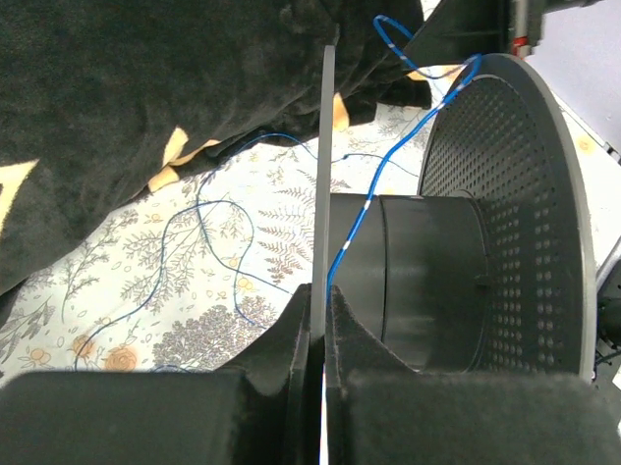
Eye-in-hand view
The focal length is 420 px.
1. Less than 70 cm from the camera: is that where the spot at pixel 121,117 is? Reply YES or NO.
YES
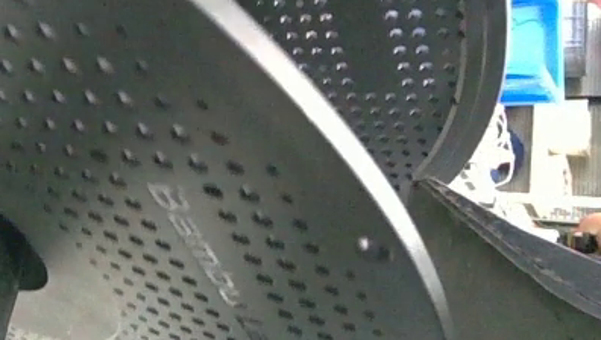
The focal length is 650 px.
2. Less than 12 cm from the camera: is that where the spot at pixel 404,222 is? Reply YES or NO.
YES
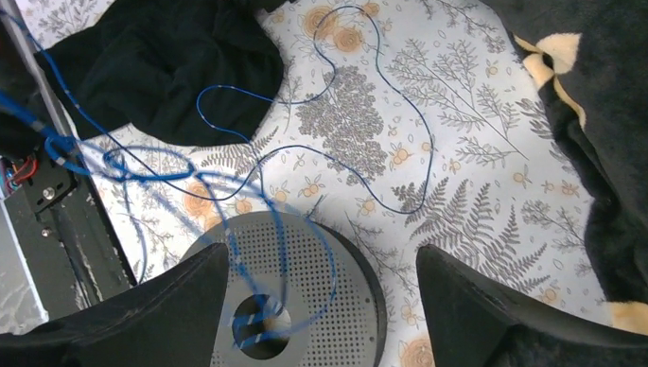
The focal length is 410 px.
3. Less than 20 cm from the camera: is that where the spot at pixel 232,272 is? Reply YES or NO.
NO
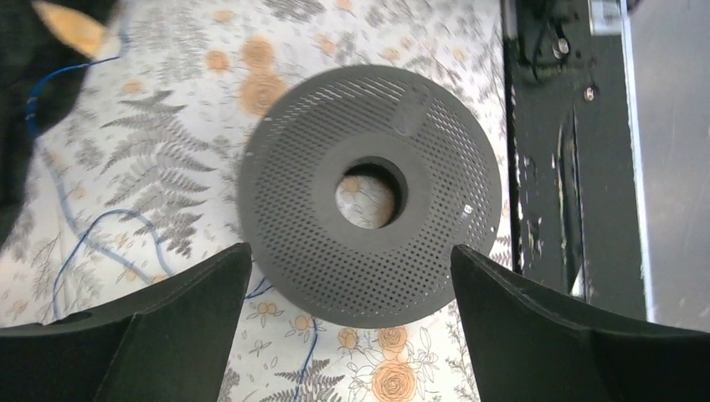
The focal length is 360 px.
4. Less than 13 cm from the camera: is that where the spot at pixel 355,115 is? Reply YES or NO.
NO
